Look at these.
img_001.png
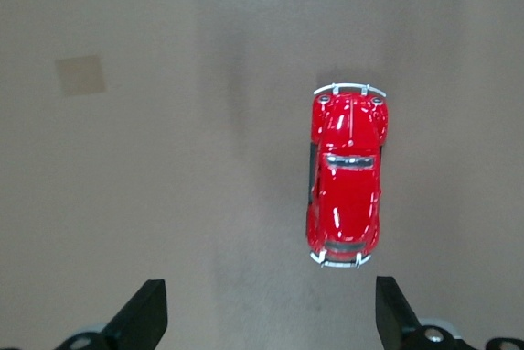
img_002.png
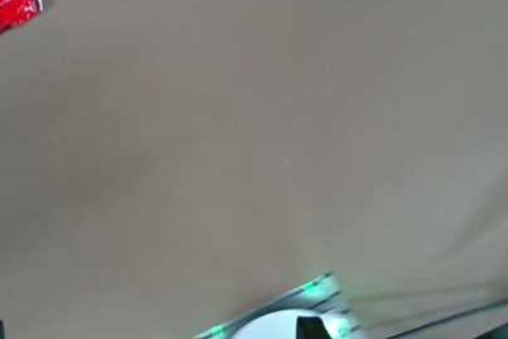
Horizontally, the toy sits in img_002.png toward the left.
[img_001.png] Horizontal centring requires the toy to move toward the left.
